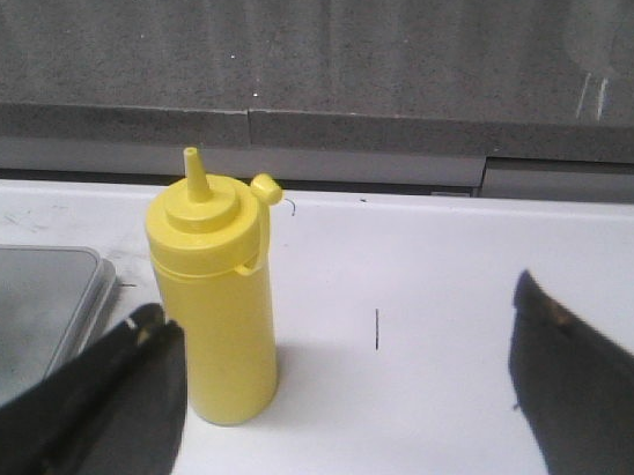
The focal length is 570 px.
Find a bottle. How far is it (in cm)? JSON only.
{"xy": [208, 221], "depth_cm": 28.1}
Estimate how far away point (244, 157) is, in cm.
55.0
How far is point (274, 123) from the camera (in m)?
0.515
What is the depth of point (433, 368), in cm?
41.2
